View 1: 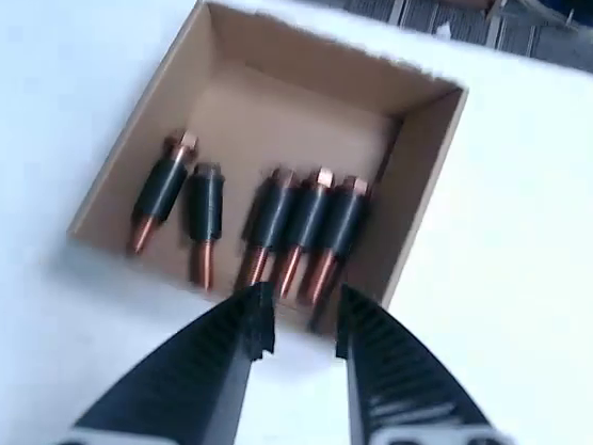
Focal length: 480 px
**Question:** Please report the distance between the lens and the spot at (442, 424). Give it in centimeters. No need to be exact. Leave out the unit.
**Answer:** 8

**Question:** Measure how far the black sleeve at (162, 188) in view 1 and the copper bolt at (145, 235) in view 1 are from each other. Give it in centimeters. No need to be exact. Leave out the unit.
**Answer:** 3

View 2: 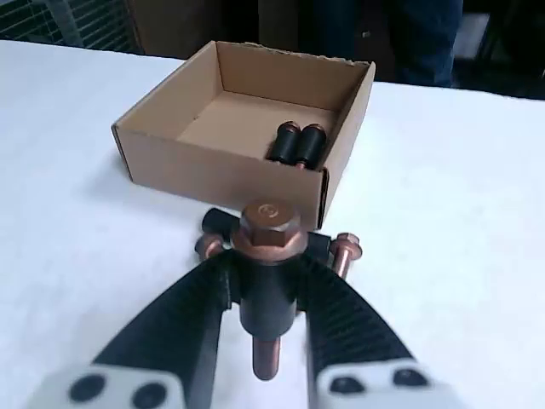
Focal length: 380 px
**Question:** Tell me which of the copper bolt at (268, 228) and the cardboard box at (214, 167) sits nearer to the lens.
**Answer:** copper bolt

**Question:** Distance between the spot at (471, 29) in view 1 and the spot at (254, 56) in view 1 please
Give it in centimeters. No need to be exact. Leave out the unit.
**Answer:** 103

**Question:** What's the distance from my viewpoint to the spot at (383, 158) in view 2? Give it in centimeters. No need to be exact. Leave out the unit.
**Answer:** 32

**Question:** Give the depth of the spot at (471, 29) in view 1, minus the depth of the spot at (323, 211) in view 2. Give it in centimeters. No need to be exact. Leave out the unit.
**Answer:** 91

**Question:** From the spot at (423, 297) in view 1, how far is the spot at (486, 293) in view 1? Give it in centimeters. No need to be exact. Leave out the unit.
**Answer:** 4

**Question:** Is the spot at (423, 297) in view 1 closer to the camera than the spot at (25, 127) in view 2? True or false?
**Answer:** true

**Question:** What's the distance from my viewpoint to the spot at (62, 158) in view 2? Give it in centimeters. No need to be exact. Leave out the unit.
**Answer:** 32

